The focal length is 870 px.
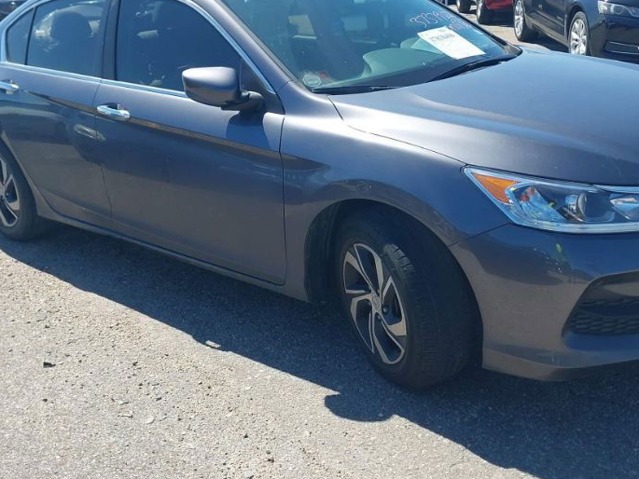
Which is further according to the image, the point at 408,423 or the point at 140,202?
the point at 140,202

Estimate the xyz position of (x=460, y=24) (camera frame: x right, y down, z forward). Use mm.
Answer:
(755, -1152, 4583)

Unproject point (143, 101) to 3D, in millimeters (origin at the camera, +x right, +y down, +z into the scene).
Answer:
(-860, -677, 4260)

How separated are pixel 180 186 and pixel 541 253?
74.2 inches

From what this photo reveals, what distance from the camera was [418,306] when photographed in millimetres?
3216

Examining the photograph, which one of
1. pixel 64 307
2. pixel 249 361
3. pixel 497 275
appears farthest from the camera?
pixel 64 307

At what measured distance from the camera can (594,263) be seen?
9.40 feet

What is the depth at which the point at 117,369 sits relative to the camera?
4.01 meters

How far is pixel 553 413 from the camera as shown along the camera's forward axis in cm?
333

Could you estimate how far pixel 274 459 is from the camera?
10.6 ft

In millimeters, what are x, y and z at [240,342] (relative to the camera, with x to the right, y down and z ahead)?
(-368, 479, 4122)

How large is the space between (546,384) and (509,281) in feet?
2.44

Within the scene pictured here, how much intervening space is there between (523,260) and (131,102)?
225 cm

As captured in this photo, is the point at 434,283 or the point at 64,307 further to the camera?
the point at 64,307

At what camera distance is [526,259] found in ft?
9.64

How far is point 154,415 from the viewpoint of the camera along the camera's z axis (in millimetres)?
3606

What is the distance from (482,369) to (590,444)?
0.64 meters

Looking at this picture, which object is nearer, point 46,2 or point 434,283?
point 434,283

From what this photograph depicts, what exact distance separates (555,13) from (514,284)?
27.5 ft

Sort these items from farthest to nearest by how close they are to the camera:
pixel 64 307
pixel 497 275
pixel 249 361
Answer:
pixel 64 307 → pixel 249 361 → pixel 497 275

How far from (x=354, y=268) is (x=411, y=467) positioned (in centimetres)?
85

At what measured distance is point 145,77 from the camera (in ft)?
14.3

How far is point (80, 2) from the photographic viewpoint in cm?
487
